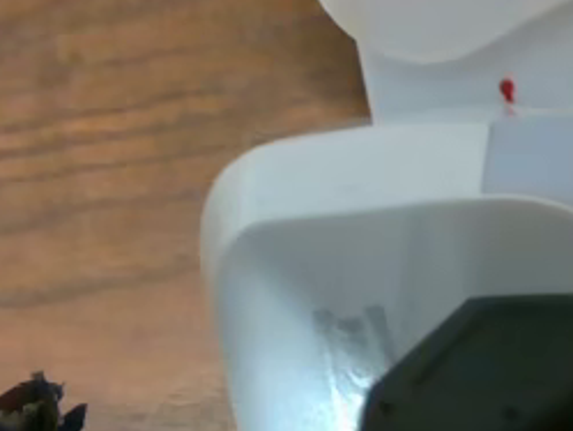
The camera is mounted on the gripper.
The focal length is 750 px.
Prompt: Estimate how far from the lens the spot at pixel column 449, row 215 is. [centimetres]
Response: 7.0 cm

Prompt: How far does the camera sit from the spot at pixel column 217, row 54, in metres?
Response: 0.148 m

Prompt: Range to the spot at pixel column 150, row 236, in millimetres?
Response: 168 mm

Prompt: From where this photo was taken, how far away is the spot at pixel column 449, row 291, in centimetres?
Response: 7.1 cm

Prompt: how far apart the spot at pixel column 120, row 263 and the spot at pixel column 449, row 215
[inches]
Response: 4.6 in

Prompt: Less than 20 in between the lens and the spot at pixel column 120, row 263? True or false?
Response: True

